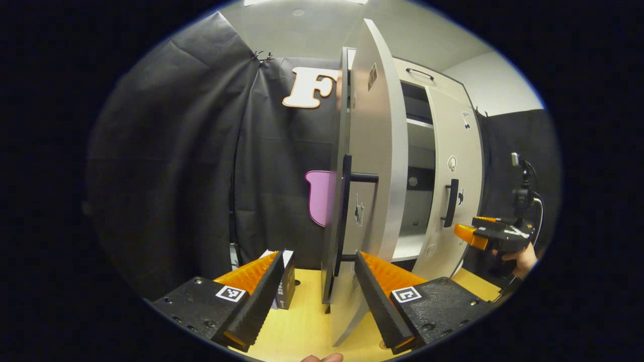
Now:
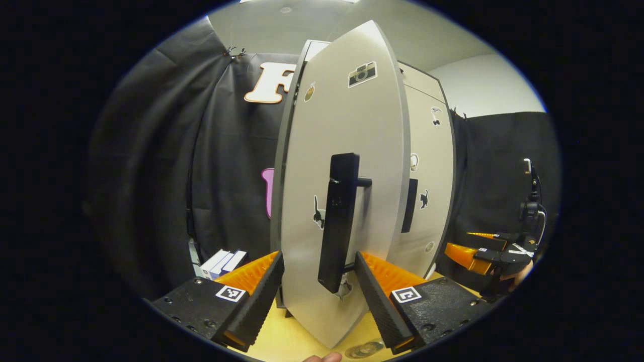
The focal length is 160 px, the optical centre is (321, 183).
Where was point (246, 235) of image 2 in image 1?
[290, 236]
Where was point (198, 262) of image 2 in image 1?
[236, 263]
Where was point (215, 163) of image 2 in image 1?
[258, 166]
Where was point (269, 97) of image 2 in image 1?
[307, 102]
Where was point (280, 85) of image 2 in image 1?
[317, 90]
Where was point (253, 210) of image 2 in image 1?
[296, 211]
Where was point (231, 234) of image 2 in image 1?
[274, 235]
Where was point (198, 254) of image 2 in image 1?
[238, 255]
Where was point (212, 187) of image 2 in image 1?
[256, 190]
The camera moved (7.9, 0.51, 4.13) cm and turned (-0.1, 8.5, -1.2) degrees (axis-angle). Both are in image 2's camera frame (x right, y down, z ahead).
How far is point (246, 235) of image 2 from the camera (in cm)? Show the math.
Match in image 1: (290, 236)
Lens distortion: too large to triangulate
Depth by eye ≈ 60.9 cm
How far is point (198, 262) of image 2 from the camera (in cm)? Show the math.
Match in image 1: (236, 263)
Lens distortion: too large to triangulate
Depth by eye ≈ 52.9 cm
